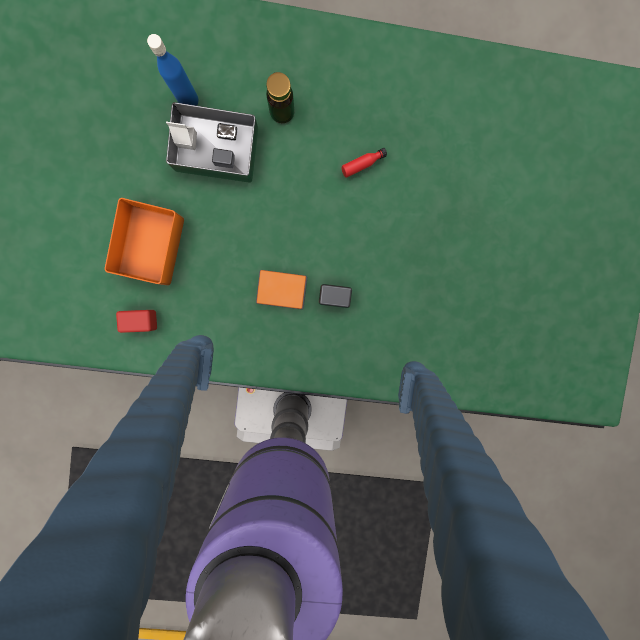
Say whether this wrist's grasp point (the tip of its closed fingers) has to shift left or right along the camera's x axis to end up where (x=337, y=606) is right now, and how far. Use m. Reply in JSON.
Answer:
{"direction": "right", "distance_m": 0.045}

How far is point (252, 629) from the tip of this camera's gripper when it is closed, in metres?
0.446

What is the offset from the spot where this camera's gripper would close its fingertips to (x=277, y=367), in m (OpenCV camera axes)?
(-0.114, 0.088, 0.553)

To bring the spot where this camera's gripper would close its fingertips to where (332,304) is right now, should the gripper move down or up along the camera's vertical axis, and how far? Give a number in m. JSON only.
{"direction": "up", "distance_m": 0.096}

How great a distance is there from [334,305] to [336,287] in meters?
0.051

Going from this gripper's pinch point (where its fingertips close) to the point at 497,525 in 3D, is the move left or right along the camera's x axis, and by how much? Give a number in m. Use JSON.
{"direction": "right", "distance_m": 0.061}

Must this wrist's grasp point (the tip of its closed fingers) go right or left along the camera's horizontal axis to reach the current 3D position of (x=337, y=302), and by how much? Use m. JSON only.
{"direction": "right", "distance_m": 0.062}

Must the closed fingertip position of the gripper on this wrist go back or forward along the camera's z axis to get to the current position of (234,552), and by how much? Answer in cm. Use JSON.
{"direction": "forward", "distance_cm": 22.1}

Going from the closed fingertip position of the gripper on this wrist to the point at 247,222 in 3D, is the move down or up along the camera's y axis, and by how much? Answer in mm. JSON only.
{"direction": "up", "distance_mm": 334}

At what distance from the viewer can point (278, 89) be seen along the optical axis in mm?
712

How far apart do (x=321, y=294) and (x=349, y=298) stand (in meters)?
0.080

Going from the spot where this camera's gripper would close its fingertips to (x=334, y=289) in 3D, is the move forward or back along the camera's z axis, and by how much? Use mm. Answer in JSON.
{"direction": "forward", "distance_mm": 503}

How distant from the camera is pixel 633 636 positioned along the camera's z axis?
1902mm

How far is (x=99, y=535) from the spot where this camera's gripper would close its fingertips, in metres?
0.241

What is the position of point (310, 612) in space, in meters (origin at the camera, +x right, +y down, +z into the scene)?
(-0.018, 0.545, 0.533)

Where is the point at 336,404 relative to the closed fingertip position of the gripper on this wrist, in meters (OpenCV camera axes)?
(0.099, 0.387, 1.191)

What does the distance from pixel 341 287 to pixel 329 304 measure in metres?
0.058

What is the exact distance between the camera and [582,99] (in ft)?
2.780

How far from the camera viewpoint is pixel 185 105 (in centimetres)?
75.5

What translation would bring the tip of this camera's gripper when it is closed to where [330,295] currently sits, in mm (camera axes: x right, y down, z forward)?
(42, -121, 503)
